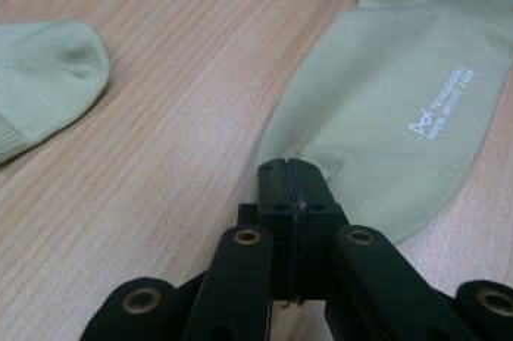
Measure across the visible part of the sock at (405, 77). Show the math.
Physical size ≈ 7.7 cm
Opposite edges: (331, 29), (485, 129)
Size in pixels = sqrt((485 - 331)^2 + (129 - 29)^2) = 184 px
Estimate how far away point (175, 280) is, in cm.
10.4
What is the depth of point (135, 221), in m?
0.113
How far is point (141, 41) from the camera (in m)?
0.157
